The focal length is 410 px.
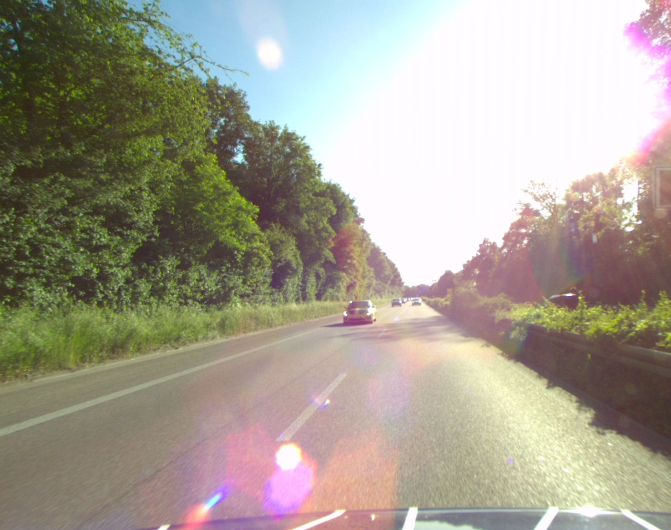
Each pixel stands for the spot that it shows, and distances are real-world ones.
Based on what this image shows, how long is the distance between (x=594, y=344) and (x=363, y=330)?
610 inches

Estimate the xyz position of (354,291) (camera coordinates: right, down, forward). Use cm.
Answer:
(417, 512, 7705)

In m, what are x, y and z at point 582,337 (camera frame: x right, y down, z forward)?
(4.59, 1.32, 6.86)

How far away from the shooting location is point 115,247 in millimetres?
18045

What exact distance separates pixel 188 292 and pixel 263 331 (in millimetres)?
4268

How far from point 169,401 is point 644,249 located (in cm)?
3814

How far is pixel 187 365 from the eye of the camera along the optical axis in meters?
11.9

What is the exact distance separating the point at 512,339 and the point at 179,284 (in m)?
17.2

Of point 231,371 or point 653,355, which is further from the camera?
point 231,371

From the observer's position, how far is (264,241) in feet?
112

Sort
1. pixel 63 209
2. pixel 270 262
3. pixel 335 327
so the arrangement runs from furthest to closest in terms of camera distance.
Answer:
1. pixel 270 262
2. pixel 335 327
3. pixel 63 209

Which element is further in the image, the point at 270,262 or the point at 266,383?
the point at 270,262

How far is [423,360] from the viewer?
10.5m

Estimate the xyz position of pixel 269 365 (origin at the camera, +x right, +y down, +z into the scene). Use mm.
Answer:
(-1597, 2640, 11156)

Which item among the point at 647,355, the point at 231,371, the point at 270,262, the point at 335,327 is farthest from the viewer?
the point at 270,262

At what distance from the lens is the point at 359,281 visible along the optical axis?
76572mm

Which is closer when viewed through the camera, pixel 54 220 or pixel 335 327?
pixel 54 220

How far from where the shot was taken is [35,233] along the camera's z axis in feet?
49.7

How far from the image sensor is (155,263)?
67.4 ft

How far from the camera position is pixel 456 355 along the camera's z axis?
35.5 feet

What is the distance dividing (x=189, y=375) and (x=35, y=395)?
2649 mm

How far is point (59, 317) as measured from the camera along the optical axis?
14.2 metres

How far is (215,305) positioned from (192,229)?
474 centimetres
